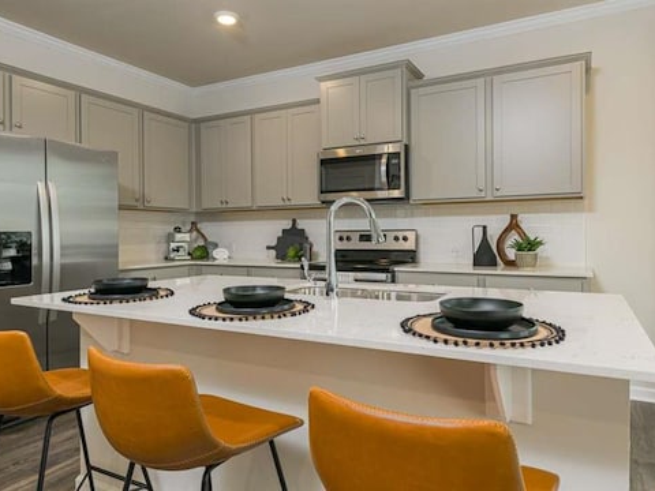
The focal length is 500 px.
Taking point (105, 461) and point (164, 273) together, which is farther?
point (164, 273)

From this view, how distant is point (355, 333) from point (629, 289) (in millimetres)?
3000

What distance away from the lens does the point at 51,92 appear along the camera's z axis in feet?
11.8

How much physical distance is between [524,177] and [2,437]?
11.7 ft

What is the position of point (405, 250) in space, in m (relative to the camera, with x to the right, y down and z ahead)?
(0.63, 0.04, 4.10)

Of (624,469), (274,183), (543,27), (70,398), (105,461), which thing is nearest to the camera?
(624,469)

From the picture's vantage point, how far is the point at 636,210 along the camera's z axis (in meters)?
3.49

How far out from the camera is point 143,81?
15.4 feet

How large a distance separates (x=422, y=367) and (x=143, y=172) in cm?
363

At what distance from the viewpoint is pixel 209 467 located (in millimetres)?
1268

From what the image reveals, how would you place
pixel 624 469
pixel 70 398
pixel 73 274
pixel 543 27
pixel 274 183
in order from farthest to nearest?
pixel 274 183
pixel 543 27
pixel 73 274
pixel 70 398
pixel 624 469

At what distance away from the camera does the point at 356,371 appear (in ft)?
5.14

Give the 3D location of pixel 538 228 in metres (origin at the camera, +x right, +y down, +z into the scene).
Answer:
(1.53, -0.12, 3.74)

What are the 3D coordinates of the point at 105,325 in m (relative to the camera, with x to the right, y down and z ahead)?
(-0.89, 0.32, 1.96)

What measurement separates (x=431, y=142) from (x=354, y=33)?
1046 millimetres

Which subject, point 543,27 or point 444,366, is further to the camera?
point 543,27

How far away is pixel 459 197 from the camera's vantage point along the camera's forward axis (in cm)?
368

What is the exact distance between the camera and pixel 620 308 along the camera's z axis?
5.27ft

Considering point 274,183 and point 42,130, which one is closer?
point 42,130

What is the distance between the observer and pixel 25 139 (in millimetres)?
2870

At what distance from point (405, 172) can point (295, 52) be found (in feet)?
4.75

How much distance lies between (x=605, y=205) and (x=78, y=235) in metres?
3.56

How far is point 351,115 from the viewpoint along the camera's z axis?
3921 mm
